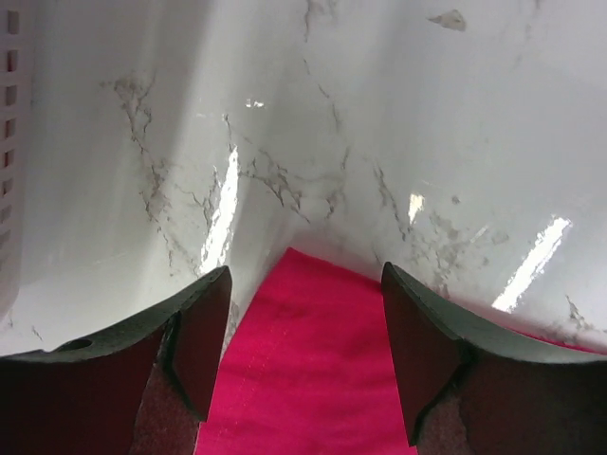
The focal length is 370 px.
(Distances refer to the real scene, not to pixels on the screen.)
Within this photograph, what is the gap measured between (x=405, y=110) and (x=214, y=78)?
0.225 feet

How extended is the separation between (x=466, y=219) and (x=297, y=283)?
0.242 ft

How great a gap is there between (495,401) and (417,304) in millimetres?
42

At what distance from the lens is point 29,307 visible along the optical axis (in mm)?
175

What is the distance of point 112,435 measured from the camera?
0.213ft

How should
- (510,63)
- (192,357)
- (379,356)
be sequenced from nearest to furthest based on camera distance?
(192,357) < (510,63) < (379,356)

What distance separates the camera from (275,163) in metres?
0.14

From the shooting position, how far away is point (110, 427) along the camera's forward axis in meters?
0.06

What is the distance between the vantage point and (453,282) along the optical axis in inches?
6.20

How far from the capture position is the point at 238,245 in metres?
0.16

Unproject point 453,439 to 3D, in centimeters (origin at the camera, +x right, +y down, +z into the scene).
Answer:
(3.1, 4.5, 7.8)

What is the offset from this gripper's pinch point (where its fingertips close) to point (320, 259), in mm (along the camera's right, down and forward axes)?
(6, -6, 7)

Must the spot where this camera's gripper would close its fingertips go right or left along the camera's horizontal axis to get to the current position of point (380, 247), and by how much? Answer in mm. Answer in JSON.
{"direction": "right", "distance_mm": 31}

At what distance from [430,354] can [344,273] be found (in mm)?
69

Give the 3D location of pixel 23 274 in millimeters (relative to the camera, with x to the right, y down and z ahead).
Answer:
(-131, 21, 168)

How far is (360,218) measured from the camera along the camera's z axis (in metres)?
0.15

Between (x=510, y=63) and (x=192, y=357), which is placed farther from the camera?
(x=510, y=63)

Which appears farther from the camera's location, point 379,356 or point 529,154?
point 379,356

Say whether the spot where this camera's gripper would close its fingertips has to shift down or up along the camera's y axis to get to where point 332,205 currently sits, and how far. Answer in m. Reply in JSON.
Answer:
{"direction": "up", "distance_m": 0.028}

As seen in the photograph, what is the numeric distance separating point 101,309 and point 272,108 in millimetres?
124

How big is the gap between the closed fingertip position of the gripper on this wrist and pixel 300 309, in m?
0.02

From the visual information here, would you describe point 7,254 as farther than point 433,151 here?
Yes

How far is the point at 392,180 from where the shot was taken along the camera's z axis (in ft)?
0.47

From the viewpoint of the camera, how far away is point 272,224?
15.2cm

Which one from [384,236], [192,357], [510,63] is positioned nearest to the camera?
[192,357]

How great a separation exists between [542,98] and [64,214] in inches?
7.51

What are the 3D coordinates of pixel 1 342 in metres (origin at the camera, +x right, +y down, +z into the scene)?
(-0.154, 0.057, 0.184)
